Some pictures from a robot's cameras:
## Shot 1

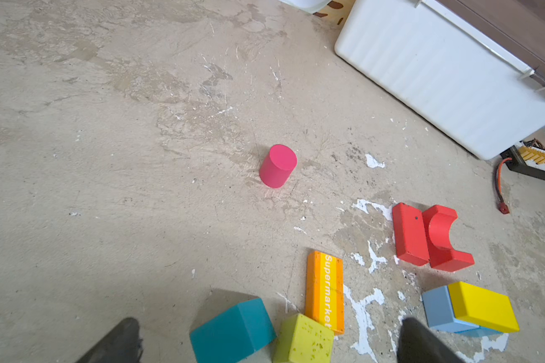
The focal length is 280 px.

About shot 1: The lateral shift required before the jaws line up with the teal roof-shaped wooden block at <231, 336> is 0.024 m to the left.
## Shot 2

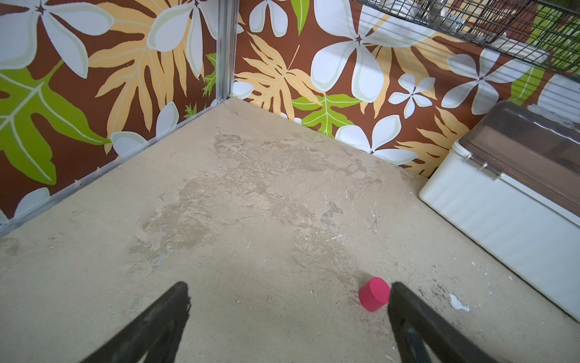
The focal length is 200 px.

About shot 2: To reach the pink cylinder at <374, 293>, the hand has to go right.
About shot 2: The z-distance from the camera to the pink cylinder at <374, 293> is 0.252 m.
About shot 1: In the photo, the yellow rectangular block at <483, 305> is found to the right of the gripper.
